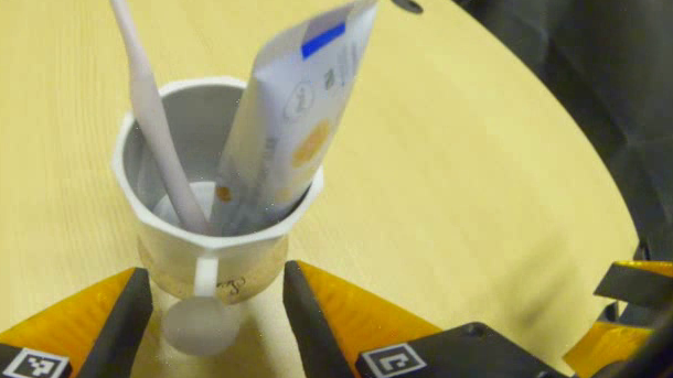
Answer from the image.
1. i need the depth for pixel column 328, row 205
Approx. 228 mm
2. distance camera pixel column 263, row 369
Approx. 181 mm
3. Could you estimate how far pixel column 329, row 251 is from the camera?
Approx. 217 mm
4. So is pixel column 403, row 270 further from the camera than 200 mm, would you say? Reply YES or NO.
YES
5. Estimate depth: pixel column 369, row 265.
Approx. 229 mm
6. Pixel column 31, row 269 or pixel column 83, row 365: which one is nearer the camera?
Pixel column 83, row 365
